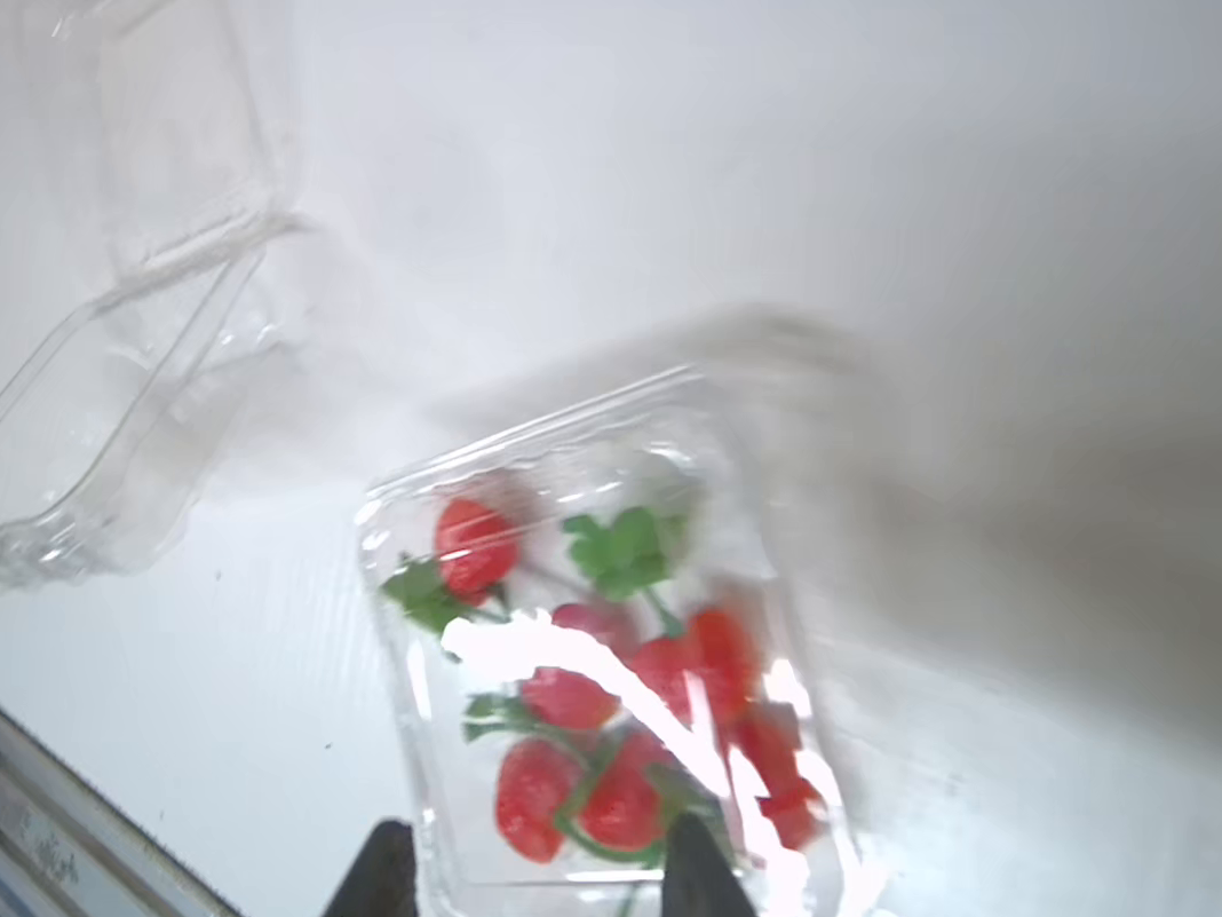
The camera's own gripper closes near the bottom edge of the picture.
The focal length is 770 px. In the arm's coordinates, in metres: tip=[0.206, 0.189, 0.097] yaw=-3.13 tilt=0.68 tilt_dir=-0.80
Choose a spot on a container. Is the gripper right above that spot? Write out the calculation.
Container: at (600, 676)
Spot straight below the gripper: (712, 675)
Offset right in the image ≈ -0.028 m
Offset up in the image ≈ -0.004 m
Image right, in the arm's axes = (cos(yaw), sin(yaw)) = (cos(-3.13), sin(-3.13)) = (-1.000, -0.012)
Image up, in the arm's axes = (-sin(yaw), cos(yaw)) = (0.012, -1.000)
Move = offset right × image right + offset up × image up = -0.028 × (-1.000, -0.012) + (-0.004) × (0.012, -1.000) = (0.028, 0.004) m
New position = tip + move = (0.206, 0.189) + (0.028, 0.004) = (0.234, 0.193) m
Distance to move = √(0.028² + 0.004²) = 0.028 m
Lined up (within 0.02 m)? 0.028 ≥ 0.02, so no
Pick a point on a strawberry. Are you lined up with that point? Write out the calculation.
Strawberry: at (539, 775)
Spot straight below the gripper: (712, 675)
Offset right in the image ≈ -0.044 m
Offset up in the image ≈ -0.029 m
Image right, in the arm's axes = (cos(yaw), sin(yaw)) = (cos(-3.13), sin(-3.13)) = (-1.000, -0.012)
Image up, in the arm's axes = (-sin(yaw), cos(yaw)) = (0.012, -1.000)
Move = offset right × image right + offset up × image up = -0.044 × (-1.000, -0.012) + (-0.029) × (0.012, -1.000) = (0.044, 0.030) m
New position = tip + move = (0.206, 0.189) + (0.044, 0.030) = (0.250, 0.219) m
Distance to move = √(0.044² + 0.030²) = 0.053 m
Lined up (within 0.02 m)? 0.053 ≥ 0.02, so no
